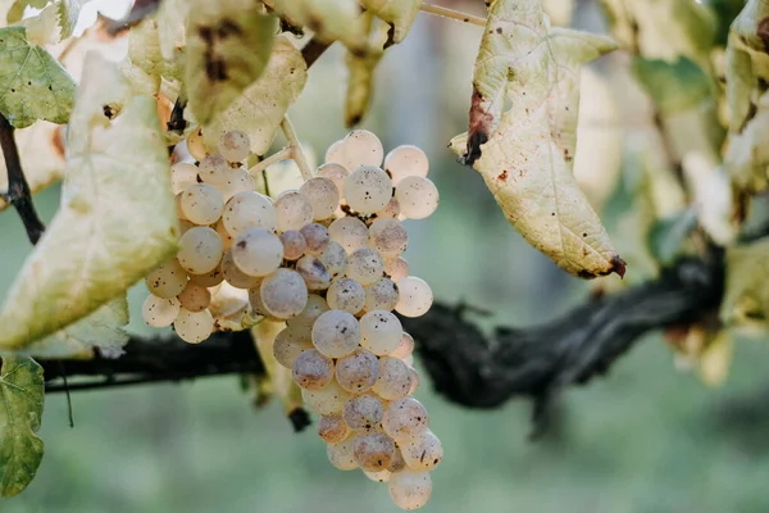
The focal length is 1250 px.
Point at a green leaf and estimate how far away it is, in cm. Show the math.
Pixel: (264, 99)
Edge pixels: (215, 146), (300, 51)
Span in the image = sqrt((300 - 215)**2 + (146 - 51)**2) = 127 px
Physical span ~ 3.9 cm
Distance = focal length * physical span / span in the image = 1250 * 3.9 / 127 = 38.4 cm
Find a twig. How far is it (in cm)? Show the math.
Pixel: (296, 148)
Edge pixels: (283, 116), (308, 178)
Span in the image = sqrt((308 - 283)**2 + (178 - 116)**2) = 67 px
Physical span ~ 2.1 cm
Distance = focal length * physical span / span in the image = 1250 * 2.1 / 67 = 39.2 cm
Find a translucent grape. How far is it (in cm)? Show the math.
Pixel: (249, 213)
Edge pixels: (222, 214), (274, 212)
Span in the image = sqrt((274 - 222)**2 + (214 - 212)**2) = 52 px
Physical span ~ 1.5 cm
Distance = focal length * physical span / span in the image = 1250 * 1.5 / 52 = 36.1 cm
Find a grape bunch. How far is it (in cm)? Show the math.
Pixel: (315, 291)
Edge pixels: (226, 135), (431, 491)
Span in the image = sqrt((431 - 226)**2 + (491 - 135)**2) = 411 px
Physical span ~ 12.0 cm
Distance = focal length * physical span / span in the image = 1250 * 12.0 / 411 = 36.5 cm
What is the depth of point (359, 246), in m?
0.373
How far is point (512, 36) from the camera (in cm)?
36.9
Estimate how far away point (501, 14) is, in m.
0.367
